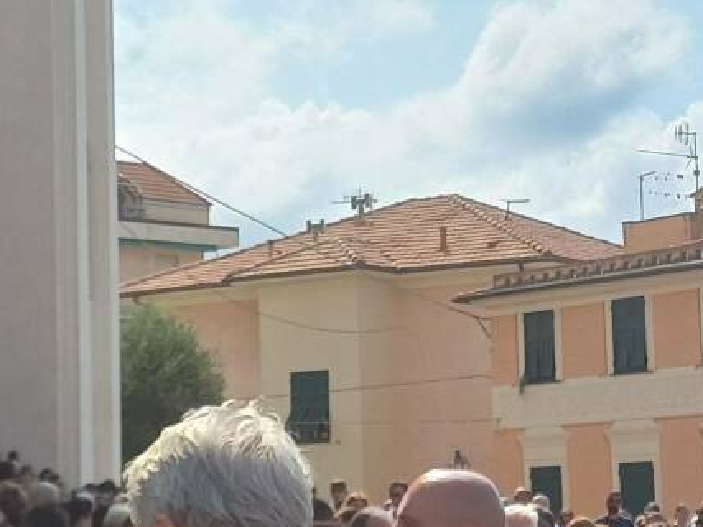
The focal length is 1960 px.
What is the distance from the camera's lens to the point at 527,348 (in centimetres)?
4525

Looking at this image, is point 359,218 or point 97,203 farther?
point 359,218

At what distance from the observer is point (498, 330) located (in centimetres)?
4619

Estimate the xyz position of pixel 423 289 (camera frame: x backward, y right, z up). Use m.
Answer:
(-51.56, 1.91, -0.67)

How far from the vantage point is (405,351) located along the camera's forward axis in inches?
2018

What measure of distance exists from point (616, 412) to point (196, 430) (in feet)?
131

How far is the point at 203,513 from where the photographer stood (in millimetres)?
3367

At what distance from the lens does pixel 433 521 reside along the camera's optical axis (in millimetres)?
5293

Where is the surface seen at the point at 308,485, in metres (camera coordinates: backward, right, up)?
(-3.48, -0.08, -0.39)

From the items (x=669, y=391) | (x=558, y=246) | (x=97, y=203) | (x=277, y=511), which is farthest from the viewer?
(x=558, y=246)

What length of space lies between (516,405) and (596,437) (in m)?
2.46

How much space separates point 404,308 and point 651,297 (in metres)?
10.7

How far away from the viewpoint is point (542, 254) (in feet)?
166

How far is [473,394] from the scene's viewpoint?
51.1 m

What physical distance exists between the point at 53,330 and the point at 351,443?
86.5 ft

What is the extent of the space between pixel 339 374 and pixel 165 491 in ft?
156

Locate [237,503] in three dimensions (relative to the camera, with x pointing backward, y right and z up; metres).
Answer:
(-3.36, -0.19, -0.41)

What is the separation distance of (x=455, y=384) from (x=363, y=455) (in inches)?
124

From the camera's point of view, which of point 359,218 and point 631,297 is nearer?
point 631,297

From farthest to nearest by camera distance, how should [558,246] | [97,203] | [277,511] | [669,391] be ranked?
[558,246] → [669,391] → [97,203] → [277,511]

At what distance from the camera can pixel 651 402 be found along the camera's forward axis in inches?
1655

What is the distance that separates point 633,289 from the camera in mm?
42745
